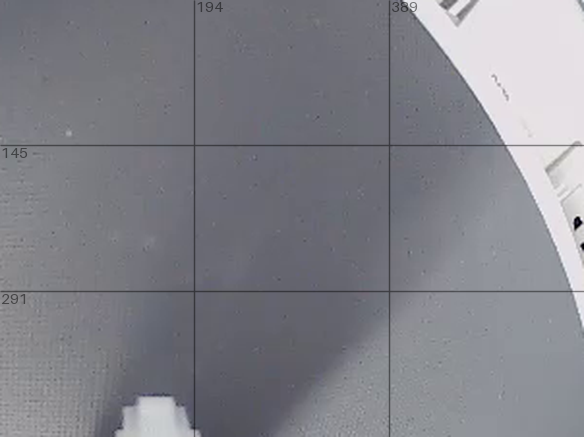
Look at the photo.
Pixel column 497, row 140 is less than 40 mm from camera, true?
nope
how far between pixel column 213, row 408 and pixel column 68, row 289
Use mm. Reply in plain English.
~30 mm
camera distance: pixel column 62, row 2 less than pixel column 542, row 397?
yep
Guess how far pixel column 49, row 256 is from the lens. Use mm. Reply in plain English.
Roughly 74 mm.
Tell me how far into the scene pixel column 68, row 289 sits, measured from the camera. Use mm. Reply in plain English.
75 mm or so.
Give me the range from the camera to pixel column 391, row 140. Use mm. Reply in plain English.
Around 90 mm.
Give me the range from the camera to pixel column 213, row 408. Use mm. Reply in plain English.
82 mm, roughly.
